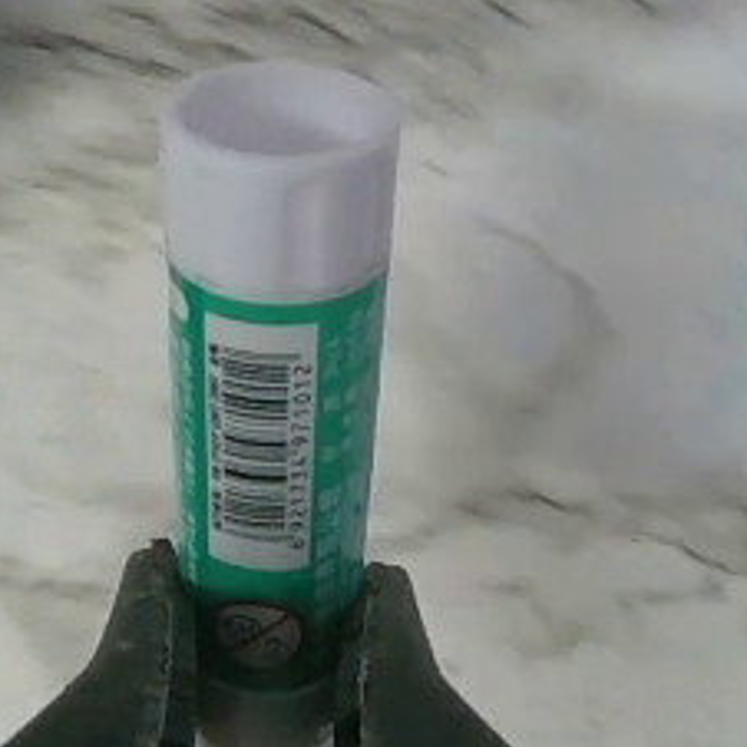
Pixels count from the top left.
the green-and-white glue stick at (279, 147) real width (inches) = 0.7
